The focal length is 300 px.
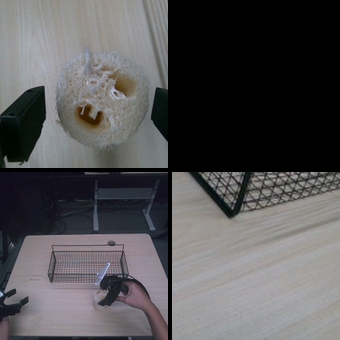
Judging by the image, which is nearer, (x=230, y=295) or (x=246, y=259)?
(x=230, y=295)

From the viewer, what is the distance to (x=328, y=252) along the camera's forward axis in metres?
0.263

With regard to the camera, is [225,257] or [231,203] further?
[231,203]

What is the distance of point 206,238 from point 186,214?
0.032 metres

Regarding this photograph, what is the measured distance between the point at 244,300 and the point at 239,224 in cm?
7.9

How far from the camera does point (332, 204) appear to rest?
1.033ft

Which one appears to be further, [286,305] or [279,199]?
[279,199]

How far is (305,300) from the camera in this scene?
22.1cm

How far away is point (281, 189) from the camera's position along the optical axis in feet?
1.030

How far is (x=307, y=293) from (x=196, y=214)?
11.1cm

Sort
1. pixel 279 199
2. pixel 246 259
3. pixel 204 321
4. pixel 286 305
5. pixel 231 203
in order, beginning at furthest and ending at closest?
pixel 279 199 → pixel 231 203 → pixel 246 259 → pixel 286 305 → pixel 204 321

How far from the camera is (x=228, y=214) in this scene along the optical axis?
0.866 feet

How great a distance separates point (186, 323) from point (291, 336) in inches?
2.58

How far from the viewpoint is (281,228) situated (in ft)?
0.887

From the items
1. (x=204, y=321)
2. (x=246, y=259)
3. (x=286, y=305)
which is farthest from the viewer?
(x=246, y=259)

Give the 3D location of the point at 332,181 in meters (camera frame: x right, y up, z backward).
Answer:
(0.082, 0.082, -0.349)

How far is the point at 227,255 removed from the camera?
232mm

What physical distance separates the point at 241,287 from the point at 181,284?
0.042 metres

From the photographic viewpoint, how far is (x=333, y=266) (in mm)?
251

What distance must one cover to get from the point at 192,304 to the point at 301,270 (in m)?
0.090

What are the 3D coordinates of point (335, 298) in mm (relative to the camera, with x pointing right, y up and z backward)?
(54, -30, -228)

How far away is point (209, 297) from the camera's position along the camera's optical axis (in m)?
0.201

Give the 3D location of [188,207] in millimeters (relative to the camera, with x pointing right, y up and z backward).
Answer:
(-60, 42, -261)
